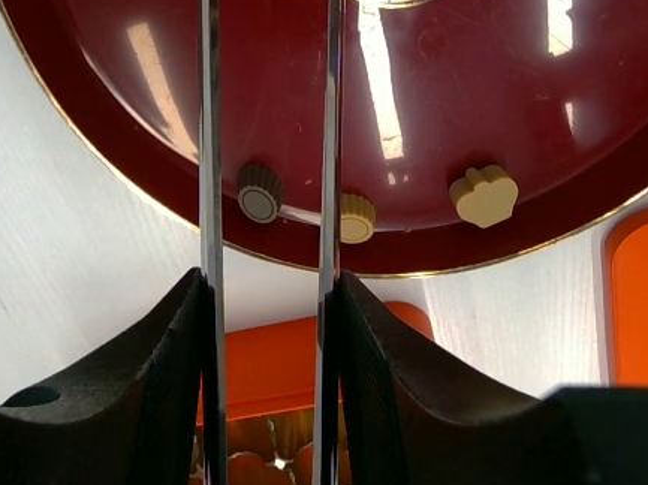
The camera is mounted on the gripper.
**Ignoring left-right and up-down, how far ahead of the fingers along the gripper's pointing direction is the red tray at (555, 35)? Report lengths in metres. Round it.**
0.12 m.

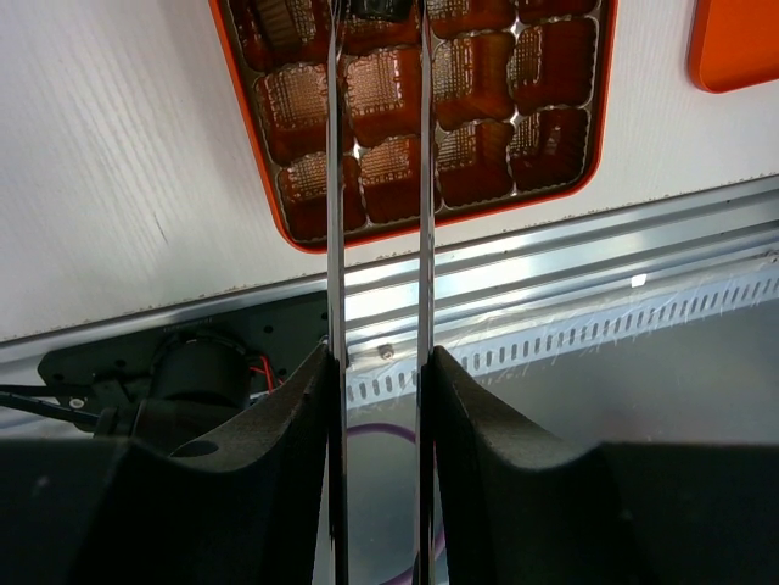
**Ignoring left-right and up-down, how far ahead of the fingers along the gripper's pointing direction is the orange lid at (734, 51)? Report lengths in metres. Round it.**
0.24 m.

